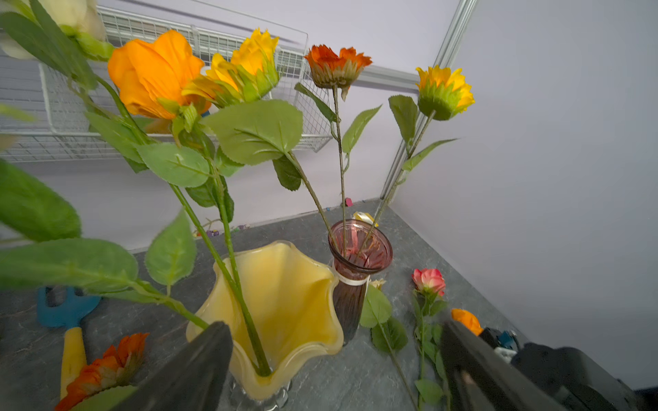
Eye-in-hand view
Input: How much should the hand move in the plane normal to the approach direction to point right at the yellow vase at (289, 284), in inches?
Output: 2.1 in left, 5.0 in down
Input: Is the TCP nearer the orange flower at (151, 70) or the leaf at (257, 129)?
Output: The leaf
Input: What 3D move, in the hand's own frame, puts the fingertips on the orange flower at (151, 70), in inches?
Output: 5.8 in left, 3.7 in up, 6.0 in forward
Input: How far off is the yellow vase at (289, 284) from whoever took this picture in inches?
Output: 11.3 in
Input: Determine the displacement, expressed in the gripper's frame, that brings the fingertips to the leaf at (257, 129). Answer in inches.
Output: 2.7 in left, 1.9 in up, 6.2 in forward
